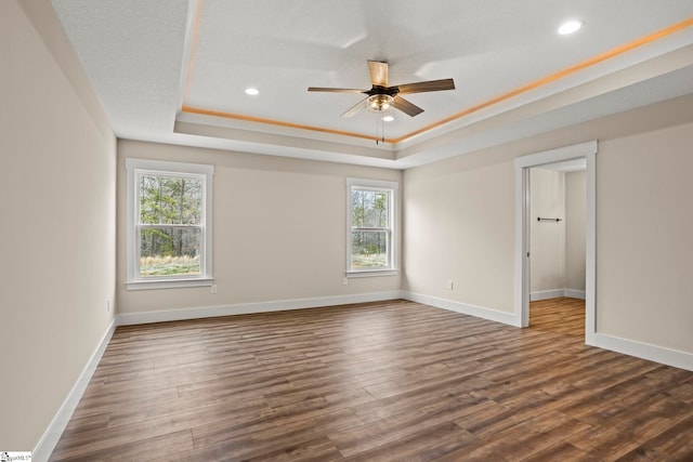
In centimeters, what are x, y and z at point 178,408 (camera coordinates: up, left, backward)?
(-119, 112, -246)

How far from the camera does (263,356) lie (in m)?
3.52

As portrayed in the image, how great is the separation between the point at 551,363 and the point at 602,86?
2.53m

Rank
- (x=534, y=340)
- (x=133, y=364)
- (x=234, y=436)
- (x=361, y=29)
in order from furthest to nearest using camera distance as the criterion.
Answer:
(x=534, y=340), (x=133, y=364), (x=361, y=29), (x=234, y=436)

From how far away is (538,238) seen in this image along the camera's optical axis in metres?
6.84

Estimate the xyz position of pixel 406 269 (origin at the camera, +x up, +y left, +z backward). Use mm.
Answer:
(-718, -1107, -6801)

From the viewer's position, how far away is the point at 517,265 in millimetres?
4770

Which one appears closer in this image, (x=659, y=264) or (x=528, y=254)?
(x=659, y=264)

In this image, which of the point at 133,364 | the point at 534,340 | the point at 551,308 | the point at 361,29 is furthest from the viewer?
the point at 551,308

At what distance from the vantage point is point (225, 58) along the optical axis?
3.24m

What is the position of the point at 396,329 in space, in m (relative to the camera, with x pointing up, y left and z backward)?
(-1.22, -0.62, -4.56)

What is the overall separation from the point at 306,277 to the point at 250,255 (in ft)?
3.21

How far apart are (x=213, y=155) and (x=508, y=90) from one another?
3912 millimetres

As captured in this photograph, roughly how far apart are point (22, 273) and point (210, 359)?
2.02m

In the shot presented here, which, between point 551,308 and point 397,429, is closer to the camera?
point 397,429

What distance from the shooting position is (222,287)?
5348mm

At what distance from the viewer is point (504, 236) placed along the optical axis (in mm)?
4973

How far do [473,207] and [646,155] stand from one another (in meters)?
2.19

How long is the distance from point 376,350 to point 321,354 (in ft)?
1.86

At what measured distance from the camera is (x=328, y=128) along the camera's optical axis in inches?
211

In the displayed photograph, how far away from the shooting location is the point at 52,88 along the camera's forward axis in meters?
2.10

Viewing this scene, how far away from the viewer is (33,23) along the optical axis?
5.92 feet

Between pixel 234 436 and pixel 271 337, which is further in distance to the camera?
pixel 271 337
